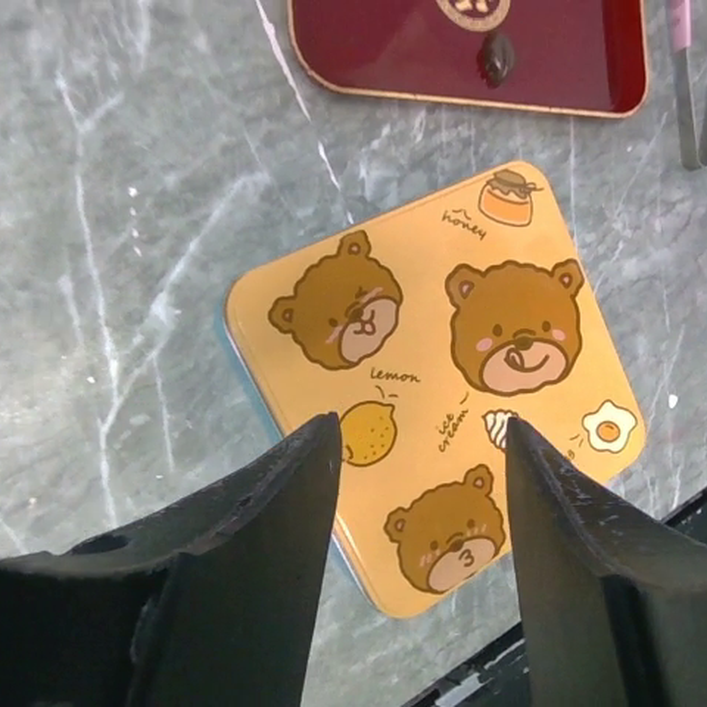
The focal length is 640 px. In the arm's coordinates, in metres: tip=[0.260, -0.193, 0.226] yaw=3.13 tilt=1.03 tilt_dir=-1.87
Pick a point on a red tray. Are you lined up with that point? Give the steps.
Red tray: at (382, 47)
Spot straight below the gripper: (268, 416)
Offset right in the image ~ 0.056 m
Offset up in the image ~ 0.214 m
Image right, in the arm's axes = (cos(yaw), sin(yaw)) = (cos(3.13), sin(3.13)) = (-1.000, 0.012)
Image up, in the arm's axes = (-sin(yaw), cos(yaw)) = (-0.012, -1.000)
Move = offset right * image right + offset up * image up = 0.056 * (-1.000, 0.012) + 0.214 * (-0.012, -1.000) = (-0.059, -0.213) m
Goal = tip + move = (0.260, -0.193) + (-0.059, -0.213) = (0.201, -0.406) m
Distance to move = sqrt((-0.059)**2 + (-0.213)**2) = 0.221 m
Lined up (within 0.02 m)? 0.221 >= 0.02, so no
